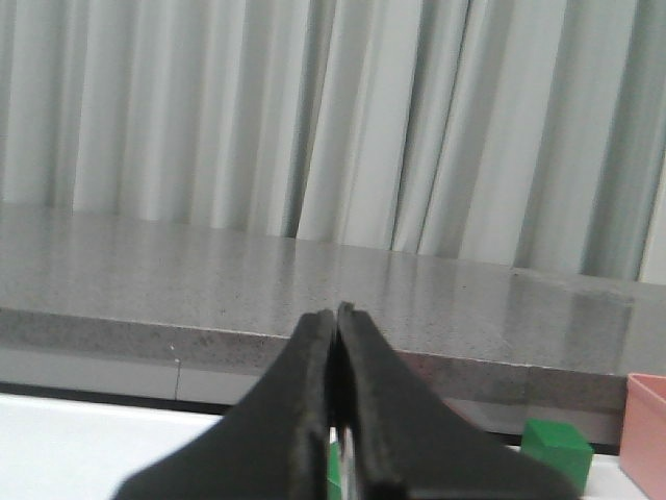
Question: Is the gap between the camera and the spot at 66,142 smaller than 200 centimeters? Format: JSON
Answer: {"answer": true}

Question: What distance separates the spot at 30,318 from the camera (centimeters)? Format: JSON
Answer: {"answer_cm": 53.0}

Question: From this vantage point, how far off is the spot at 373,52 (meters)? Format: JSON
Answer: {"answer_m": 1.084}

